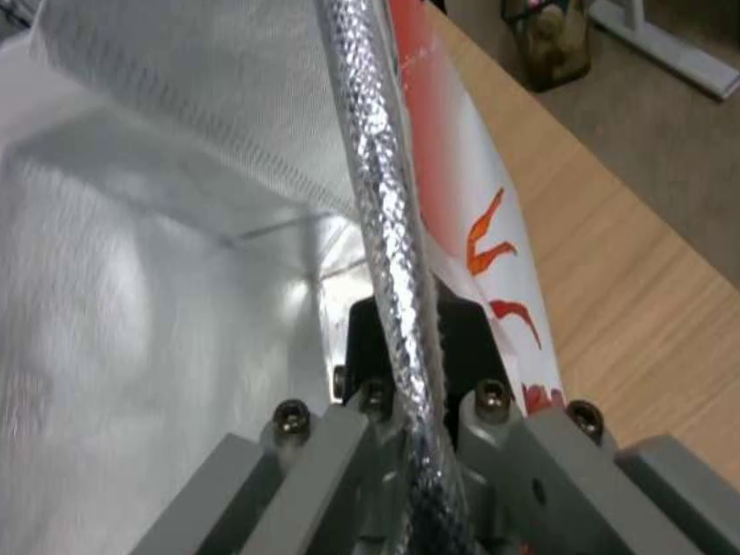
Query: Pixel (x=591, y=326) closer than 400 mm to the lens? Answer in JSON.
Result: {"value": true}
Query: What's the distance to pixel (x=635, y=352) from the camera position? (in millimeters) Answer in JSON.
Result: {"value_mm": 310}
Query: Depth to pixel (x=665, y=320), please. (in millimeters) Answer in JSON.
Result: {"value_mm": 306}
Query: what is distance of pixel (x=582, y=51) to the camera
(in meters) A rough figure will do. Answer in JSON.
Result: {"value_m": 1.25}
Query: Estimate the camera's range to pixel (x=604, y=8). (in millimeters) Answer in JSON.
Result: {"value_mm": 1303}
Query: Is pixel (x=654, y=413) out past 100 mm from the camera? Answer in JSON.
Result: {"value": true}
